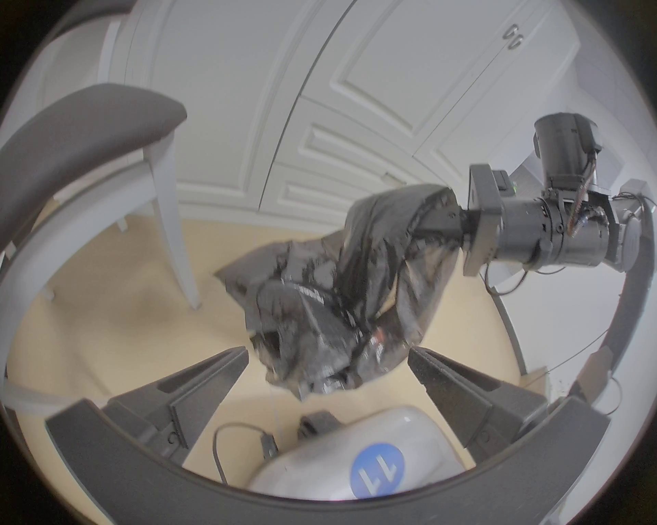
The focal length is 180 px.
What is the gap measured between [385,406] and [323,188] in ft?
2.418

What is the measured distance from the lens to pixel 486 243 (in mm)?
107

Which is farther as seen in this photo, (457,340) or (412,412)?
(457,340)

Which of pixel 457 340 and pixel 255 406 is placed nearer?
pixel 255 406

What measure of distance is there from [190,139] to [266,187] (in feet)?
0.804

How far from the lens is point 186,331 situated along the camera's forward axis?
340 millimetres

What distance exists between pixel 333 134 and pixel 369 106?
4.58 inches

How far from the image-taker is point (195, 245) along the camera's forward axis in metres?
0.465

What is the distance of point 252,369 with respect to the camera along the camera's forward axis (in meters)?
0.372

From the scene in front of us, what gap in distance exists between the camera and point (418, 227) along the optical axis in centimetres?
14.2

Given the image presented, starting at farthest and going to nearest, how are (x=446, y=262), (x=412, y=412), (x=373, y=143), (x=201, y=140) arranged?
(x=373, y=143), (x=201, y=140), (x=412, y=412), (x=446, y=262)

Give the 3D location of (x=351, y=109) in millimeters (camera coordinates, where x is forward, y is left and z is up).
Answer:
(344, -56, 377)

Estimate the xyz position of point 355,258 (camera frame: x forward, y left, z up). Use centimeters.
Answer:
(19.7, -3.0, 0.6)

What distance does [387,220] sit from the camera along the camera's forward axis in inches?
6.40

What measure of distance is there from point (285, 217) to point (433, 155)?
1.881 ft

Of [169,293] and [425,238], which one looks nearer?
[425,238]

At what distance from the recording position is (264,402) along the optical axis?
337mm

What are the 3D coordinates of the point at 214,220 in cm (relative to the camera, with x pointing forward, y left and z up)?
(53.7, 39.1, 14.8)

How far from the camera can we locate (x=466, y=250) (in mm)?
128

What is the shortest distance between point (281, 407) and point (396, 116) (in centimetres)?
80.6

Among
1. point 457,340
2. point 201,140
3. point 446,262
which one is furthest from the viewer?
point 457,340

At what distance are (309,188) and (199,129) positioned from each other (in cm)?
34.8

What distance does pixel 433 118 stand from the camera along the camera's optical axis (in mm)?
381
